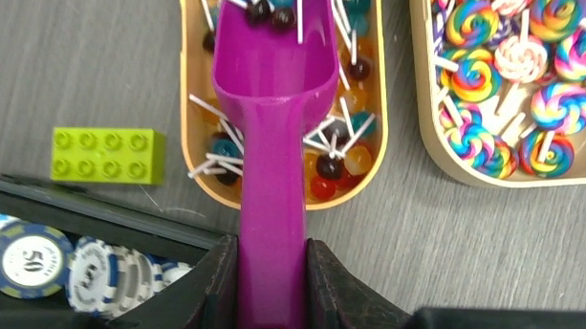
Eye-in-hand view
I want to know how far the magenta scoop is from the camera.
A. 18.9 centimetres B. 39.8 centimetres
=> A
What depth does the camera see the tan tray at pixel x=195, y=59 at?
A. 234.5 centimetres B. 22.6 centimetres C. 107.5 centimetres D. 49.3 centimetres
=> B
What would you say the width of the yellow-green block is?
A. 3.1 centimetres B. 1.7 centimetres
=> A
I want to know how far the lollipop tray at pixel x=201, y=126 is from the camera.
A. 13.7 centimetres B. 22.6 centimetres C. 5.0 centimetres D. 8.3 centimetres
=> B
